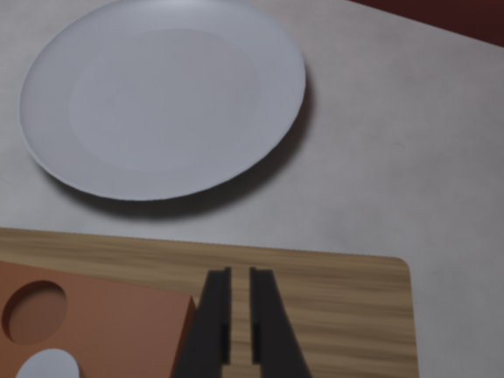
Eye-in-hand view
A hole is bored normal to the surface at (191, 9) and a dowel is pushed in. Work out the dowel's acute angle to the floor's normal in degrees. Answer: 26°
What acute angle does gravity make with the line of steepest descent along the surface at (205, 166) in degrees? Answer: 68°
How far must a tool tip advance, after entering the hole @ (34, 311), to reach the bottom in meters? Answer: 0.013 m
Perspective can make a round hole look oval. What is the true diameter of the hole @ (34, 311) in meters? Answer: 0.046 m
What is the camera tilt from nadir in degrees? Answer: 32°
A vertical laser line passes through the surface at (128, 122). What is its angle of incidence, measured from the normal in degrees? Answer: 0°
